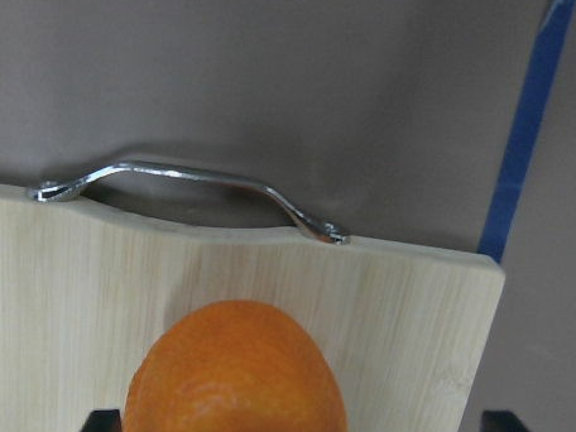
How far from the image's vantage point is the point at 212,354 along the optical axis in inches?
6.81

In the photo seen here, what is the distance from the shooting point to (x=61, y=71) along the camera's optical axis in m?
0.203

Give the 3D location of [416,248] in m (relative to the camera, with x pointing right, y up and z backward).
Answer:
(0.048, -0.012, -0.224)

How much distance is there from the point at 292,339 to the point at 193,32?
10.9cm

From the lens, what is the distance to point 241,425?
0.162m

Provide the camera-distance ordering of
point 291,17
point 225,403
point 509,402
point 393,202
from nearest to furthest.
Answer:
1. point 225,403
2. point 291,17
3. point 393,202
4. point 509,402

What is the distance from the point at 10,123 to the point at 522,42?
0.597ft

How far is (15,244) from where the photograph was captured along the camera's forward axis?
0.694 feet

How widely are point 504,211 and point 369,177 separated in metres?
0.053

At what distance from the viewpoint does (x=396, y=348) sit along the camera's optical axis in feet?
0.749

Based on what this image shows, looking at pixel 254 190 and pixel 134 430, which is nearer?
pixel 134 430

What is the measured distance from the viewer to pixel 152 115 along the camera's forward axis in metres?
0.209

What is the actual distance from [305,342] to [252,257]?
3.9 cm

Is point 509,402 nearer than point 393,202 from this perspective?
No

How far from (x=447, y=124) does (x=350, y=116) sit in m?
0.035

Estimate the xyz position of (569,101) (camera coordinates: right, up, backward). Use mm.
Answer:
(98, 40, -213)

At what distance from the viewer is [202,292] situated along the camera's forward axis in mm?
219

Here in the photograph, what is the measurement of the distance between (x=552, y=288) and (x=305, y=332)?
4.00 inches

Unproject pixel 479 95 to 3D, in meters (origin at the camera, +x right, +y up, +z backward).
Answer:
(0.066, 0.042, -0.211)

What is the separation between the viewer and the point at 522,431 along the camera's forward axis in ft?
0.446

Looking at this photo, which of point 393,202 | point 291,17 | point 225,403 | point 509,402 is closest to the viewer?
point 225,403

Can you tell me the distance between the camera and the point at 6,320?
0.220 m
